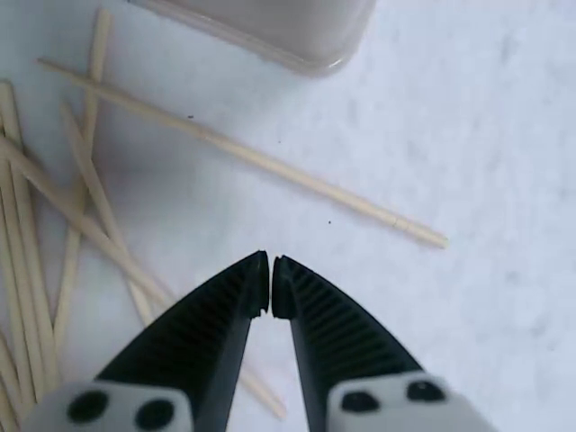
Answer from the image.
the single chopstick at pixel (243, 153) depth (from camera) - 18.0cm
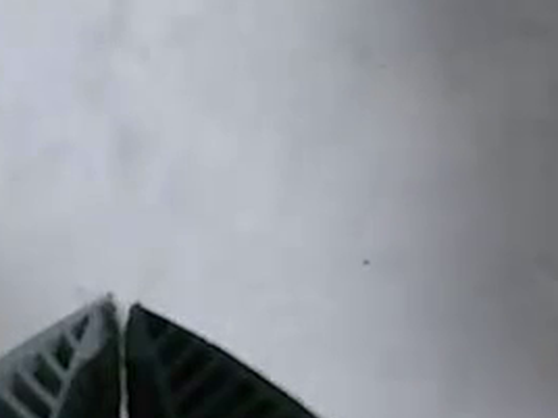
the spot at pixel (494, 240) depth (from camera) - 17.6cm
